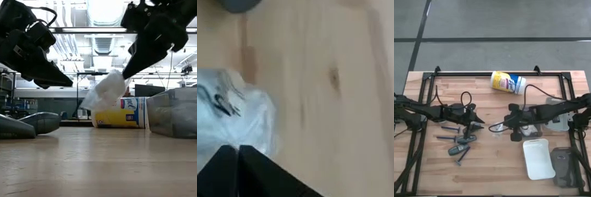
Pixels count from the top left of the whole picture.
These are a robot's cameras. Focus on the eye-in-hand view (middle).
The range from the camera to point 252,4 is 24.6 cm.
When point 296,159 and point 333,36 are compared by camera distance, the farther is point 333,36.
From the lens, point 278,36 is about 26.8 cm away.
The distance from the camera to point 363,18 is 30.5 cm.
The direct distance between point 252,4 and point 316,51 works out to 6.3 cm.
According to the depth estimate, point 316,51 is 27.6 cm from the camera.
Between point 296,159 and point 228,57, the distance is 8.6 cm.
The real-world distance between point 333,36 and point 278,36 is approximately 4.7 cm.
